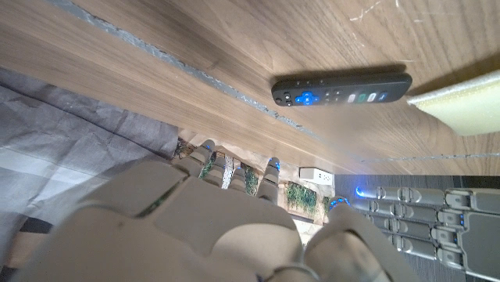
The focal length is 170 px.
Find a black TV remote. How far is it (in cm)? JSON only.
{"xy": [383, 87], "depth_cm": 16.9}
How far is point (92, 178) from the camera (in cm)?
36.3
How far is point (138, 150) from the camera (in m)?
0.407
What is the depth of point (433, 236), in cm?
21.1
